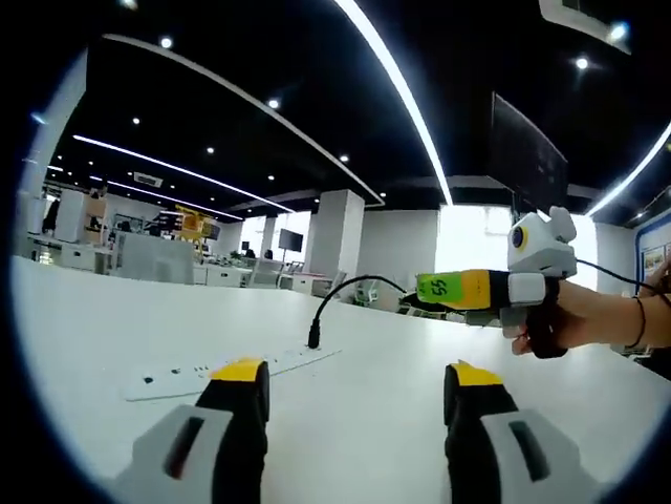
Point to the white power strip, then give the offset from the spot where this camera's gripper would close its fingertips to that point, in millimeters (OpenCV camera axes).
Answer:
(187, 380), offset (-148, 60, 11)

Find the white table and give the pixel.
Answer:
(116, 315)

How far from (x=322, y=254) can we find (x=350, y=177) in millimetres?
1640

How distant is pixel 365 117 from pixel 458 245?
3.123m

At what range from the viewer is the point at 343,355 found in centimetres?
29.9

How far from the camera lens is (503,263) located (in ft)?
11.966

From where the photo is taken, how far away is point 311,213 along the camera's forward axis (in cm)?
600.5

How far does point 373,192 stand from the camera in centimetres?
450.7

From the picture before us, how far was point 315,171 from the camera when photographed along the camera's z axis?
4119 mm

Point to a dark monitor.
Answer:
(529, 152)

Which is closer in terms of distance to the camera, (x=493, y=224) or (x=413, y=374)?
(x=413, y=374)

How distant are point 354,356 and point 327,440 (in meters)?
0.183

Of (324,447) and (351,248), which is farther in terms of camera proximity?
(351,248)

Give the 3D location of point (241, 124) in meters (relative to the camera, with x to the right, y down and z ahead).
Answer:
(-1.689, -2.037, 2.600)

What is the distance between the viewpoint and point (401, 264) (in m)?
5.022

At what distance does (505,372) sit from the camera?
0.233 metres

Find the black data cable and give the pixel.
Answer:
[350,281]

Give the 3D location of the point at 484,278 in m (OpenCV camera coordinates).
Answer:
(0.091, 0.014, 0.133)

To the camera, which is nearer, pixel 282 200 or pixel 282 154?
pixel 282 154

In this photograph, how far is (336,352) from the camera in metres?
0.304

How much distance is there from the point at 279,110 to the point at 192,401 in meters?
3.263
